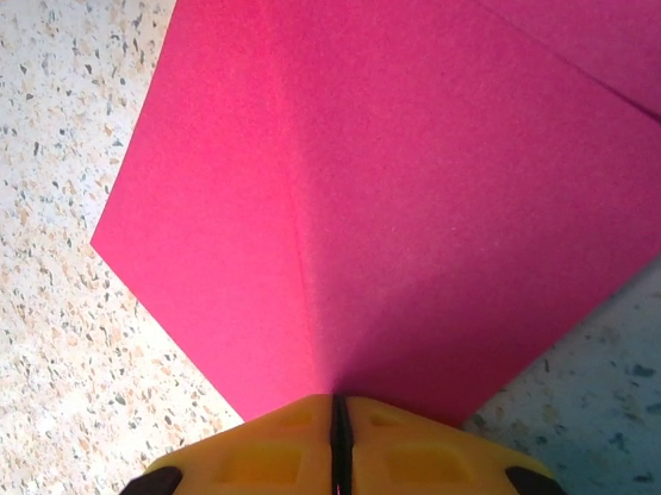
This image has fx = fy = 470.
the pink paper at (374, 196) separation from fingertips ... 4.5 cm
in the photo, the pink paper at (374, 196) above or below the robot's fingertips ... above
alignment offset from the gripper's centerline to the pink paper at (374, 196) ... 0.5 cm to the right and 4.5 cm up
